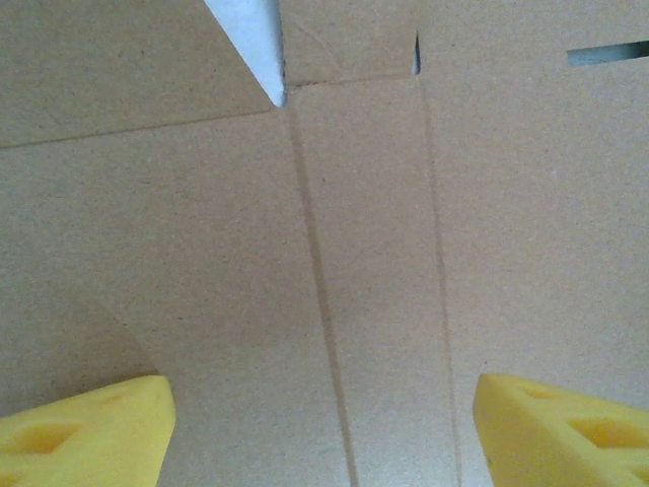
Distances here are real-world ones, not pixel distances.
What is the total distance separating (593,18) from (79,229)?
0.15 meters

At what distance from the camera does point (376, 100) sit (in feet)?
0.33

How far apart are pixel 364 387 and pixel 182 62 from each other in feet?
0.32

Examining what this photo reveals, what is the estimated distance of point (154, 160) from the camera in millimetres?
85

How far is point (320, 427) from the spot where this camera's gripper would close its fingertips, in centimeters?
2.7

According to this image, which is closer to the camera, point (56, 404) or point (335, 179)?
point (56, 404)

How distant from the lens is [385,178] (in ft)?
0.34

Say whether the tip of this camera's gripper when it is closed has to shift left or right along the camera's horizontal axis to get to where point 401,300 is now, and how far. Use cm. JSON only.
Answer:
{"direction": "right", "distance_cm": 2.3}

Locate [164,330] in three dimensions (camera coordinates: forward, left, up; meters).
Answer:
(0.092, 0.036, -0.020)

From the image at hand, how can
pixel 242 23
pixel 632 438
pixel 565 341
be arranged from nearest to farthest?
pixel 632 438
pixel 242 23
pixel 565 341

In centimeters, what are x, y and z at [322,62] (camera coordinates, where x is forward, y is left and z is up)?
(9.3, -0.1, 4.3)

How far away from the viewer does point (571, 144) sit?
0.12 meters

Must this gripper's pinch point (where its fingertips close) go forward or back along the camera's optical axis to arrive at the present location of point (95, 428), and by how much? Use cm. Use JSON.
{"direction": "back", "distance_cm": 2.6}

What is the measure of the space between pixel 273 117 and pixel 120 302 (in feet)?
0.18

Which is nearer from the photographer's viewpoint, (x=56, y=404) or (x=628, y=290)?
(x=56, y=404)

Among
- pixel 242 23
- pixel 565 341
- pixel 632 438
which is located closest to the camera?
pixel 632 438

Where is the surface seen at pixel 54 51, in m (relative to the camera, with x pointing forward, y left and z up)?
(0.075, 0.050, 0.037)

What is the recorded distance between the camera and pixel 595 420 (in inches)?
2.74

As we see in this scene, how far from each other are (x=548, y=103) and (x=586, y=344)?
8.8 cm

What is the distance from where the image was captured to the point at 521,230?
0.12 m

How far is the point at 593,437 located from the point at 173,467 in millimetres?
92

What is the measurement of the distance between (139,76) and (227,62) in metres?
0.02

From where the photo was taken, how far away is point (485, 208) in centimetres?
11.7

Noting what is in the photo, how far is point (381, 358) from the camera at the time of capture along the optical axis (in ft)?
0.38

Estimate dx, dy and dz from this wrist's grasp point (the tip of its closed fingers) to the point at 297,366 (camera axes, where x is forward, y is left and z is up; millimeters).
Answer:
(14, 6, 2)

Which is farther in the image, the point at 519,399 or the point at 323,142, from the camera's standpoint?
the point at 323,142

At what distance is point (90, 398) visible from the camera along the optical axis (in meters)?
0.08
